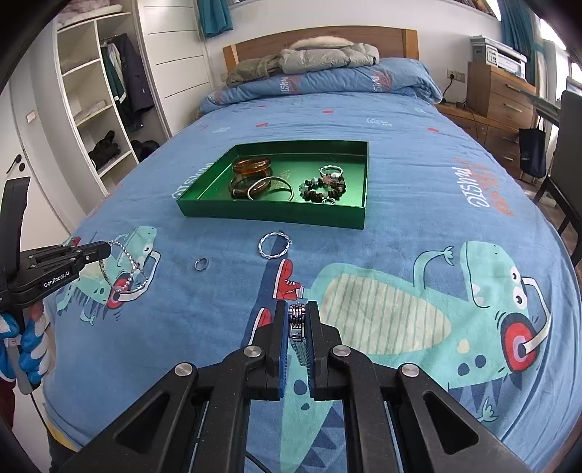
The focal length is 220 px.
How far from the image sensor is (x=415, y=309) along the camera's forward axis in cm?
19.4

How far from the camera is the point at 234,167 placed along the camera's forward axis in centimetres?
39.4

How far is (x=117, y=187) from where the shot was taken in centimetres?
63.5

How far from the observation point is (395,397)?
55 mm

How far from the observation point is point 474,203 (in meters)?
0.274

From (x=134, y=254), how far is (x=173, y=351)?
22.2 centimetres

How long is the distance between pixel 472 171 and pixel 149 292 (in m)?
0.635

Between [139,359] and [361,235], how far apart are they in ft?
1.051

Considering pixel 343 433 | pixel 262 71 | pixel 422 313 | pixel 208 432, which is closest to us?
pixel 208 432

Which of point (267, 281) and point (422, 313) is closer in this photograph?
point (422, 313)

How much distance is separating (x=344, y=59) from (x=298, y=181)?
115.2cm

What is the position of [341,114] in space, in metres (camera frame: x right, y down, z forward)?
(0.155, -0.464, 0.671)

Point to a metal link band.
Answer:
(297, 320)

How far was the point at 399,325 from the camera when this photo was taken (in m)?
0.188

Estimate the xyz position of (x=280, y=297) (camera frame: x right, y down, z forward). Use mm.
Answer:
(-16, 52, 233)

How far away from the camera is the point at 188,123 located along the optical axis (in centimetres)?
145.6

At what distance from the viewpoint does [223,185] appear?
0.405 meters

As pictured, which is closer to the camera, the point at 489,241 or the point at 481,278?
the point at 481,278

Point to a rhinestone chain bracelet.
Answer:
(126, 267)
